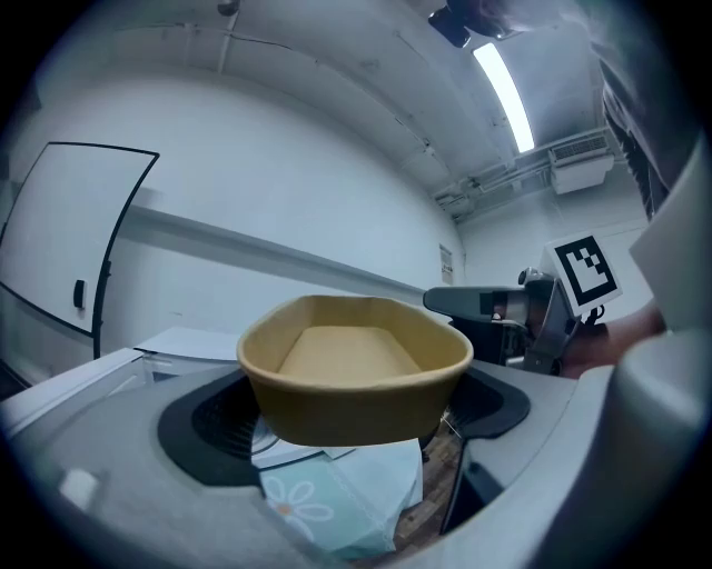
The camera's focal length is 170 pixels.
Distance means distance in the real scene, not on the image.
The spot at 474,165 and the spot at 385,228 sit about 5.8 ft from each other.
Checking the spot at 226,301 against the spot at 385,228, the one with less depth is the spot at 226,301.
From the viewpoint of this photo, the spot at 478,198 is 7.7 ft away.
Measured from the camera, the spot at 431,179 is 6.8 ft away.
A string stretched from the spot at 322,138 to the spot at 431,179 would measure 5.4 ft.
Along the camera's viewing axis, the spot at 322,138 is 4.0 ft out.
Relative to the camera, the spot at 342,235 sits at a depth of 4.0 ft.
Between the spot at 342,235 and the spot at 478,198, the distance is 9.0 ft.
